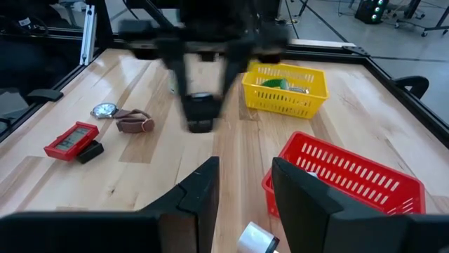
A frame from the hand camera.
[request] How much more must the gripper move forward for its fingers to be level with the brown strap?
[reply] About 24.4cm.
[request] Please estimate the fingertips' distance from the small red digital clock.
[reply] About 29.9cm.
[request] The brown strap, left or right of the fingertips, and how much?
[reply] Left 15.9cm.
